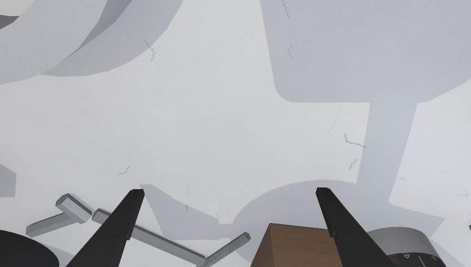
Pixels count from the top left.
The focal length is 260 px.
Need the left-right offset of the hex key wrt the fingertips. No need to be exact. Left: 9cm.
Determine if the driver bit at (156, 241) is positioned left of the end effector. Yes.
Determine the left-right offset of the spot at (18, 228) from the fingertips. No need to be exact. Left: 12cm.
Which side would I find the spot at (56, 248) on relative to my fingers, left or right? Left.
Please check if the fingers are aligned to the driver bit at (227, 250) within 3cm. No.
